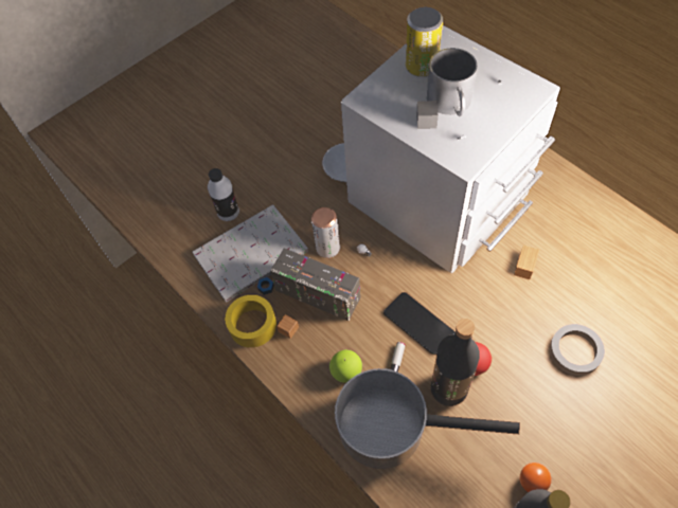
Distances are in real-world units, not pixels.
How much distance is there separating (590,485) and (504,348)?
0.30 m

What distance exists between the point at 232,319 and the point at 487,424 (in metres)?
0.57

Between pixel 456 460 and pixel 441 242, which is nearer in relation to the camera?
pixel 456 460

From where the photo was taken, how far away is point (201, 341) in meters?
2.23

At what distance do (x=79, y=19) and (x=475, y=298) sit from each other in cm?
118.4

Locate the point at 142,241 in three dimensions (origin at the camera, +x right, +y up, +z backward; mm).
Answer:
(-462, 29, -1582)

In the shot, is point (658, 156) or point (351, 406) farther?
point (658, 156)

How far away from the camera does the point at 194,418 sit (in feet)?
6.88

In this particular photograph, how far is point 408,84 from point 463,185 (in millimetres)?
255

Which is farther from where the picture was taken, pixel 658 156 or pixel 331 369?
pixel 658 156

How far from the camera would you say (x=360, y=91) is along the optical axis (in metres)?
1.33

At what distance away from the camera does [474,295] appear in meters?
1.47

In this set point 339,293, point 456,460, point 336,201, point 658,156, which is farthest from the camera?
point 658,156

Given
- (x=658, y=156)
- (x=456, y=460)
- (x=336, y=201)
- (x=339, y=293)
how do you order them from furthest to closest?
(x=658, y=156) → (x=336, y=201) → (x=339, y=293) → (x=456, y=460)

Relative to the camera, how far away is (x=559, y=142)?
2.57 meters

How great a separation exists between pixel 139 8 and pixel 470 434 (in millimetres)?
1358

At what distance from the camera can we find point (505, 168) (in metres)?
1.30

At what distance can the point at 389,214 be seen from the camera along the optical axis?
4.941 ft

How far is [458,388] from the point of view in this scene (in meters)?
1.25

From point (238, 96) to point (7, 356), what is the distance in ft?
3.98

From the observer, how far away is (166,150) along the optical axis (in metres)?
1.72

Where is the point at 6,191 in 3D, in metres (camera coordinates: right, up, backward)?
(-1.281, 0.243, -2.595)

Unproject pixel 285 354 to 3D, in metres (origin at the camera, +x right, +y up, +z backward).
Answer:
(-0.113, -0.211, -1.420)
